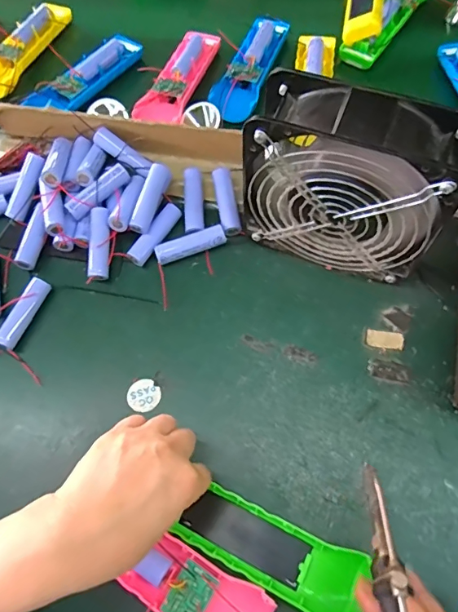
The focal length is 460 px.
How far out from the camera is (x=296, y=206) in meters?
0.348

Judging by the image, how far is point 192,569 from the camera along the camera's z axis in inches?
11.75

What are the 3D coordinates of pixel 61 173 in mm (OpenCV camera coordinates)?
(-158, -125, 430)

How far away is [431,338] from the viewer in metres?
0.379

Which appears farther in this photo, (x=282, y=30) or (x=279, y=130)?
(x=282, y=30)

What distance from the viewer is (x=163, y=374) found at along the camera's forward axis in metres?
0.385

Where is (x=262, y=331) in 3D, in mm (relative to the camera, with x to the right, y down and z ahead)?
(29, 22, 395)

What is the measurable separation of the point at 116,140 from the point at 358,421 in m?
0.347

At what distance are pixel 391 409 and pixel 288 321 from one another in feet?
0.358

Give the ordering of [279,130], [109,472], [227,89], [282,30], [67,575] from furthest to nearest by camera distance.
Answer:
[282,30], [227,89], [279,130], [109,472], [67,575]

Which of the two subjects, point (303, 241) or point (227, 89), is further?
point (227, 89)

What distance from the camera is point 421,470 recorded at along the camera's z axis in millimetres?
341

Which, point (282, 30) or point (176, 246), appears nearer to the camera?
point (176, 246)

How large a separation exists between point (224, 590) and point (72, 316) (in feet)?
0.829

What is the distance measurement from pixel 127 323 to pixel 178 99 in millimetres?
256

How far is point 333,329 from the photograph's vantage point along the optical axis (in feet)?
1.283

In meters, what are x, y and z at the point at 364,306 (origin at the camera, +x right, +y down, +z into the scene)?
(0.118, 0.000, 0.396)

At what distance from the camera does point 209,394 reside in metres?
0.376

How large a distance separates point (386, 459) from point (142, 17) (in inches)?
31.57

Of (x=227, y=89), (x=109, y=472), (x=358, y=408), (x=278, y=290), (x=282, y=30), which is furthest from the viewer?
(x=282, y=30)

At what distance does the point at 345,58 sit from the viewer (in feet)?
1.713

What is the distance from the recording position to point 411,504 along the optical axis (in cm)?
33.4

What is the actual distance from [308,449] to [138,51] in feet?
1.586
